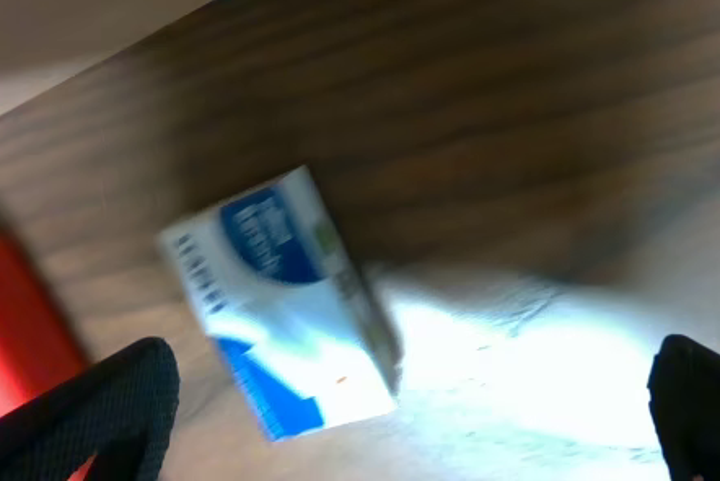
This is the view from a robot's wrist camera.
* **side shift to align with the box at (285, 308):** 2.4 cm left.
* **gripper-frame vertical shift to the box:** 0.6 cm up.
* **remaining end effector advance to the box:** 1.3 cm.
